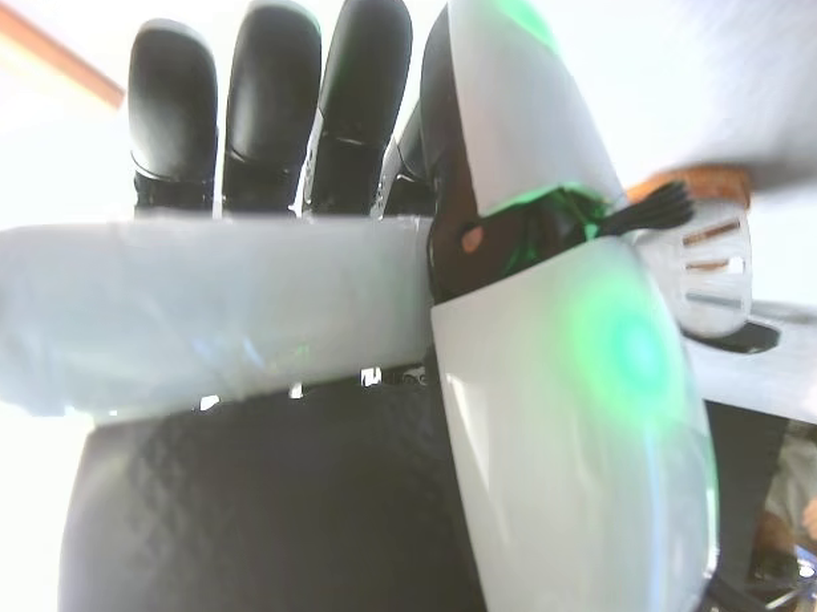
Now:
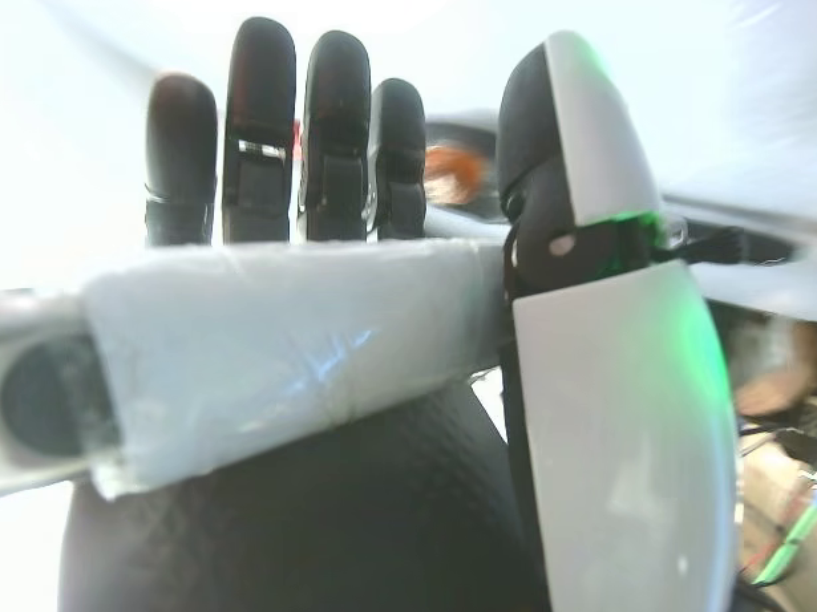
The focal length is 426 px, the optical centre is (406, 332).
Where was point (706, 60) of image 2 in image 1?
[612, 150]
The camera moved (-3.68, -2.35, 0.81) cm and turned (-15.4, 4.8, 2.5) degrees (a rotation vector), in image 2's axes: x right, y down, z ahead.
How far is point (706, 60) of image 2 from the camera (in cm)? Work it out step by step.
Match in image 1: (612, 150)
Lens distortion: too large to triangulate
Depth by eye ~ 13.2 cm
